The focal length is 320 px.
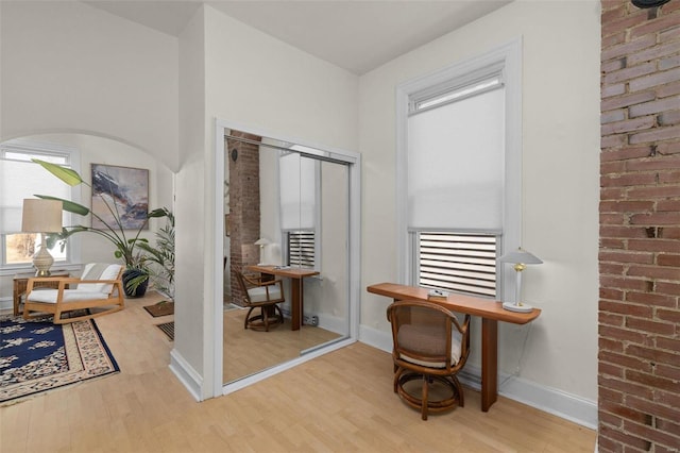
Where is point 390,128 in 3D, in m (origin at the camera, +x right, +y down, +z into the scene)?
(0.55, -1.07, 3.45)

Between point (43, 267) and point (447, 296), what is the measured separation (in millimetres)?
5673

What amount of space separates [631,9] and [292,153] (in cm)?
254

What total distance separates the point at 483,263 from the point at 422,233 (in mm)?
661

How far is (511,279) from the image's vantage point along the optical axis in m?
2.53

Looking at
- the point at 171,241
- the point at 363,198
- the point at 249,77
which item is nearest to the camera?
the point at 249,77

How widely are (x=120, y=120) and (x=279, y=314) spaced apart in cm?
224

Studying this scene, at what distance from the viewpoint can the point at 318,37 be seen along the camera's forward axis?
3.02m

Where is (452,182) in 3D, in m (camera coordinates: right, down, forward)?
(1.03, -0.41, 2.93)

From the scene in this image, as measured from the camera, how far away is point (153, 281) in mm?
6125

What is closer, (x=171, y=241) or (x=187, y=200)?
(x=187, y=200)

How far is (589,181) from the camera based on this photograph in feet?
7.11

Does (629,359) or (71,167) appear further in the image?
(71,167)

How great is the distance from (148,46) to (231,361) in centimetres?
285

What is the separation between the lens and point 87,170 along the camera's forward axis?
5.85 metres

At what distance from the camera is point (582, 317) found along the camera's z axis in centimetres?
220

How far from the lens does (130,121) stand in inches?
106

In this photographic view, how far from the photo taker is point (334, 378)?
285cm

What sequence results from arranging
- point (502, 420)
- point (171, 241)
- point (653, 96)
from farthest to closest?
point (171, 241)
point (502, 420)
point (653, 96)

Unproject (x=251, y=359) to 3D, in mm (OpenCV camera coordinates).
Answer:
(-803, 1207, 2873)

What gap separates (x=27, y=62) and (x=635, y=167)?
4.01 m

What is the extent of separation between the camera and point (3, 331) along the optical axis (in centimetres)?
403
